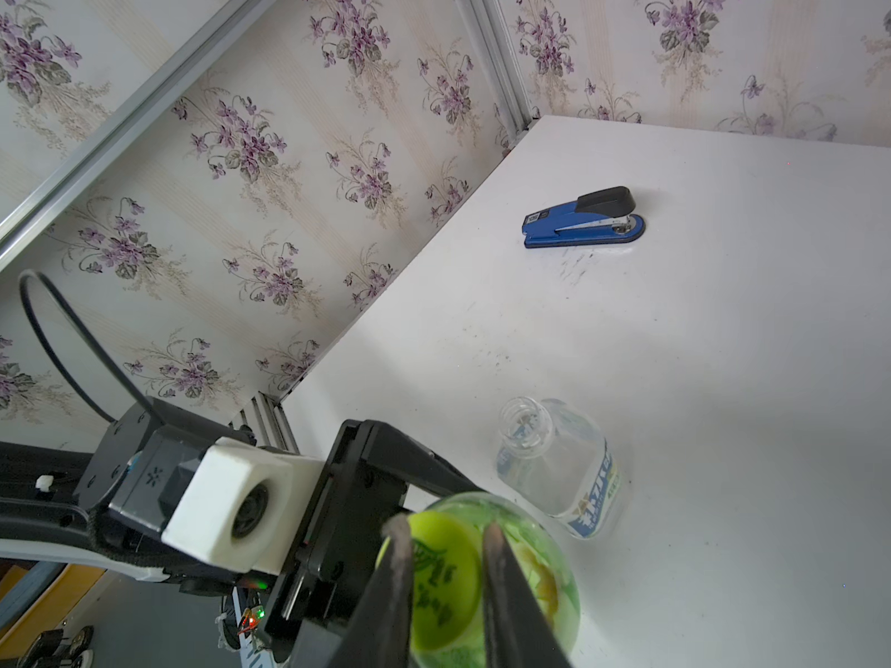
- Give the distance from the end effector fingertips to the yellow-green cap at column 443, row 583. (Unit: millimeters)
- ~8 mm
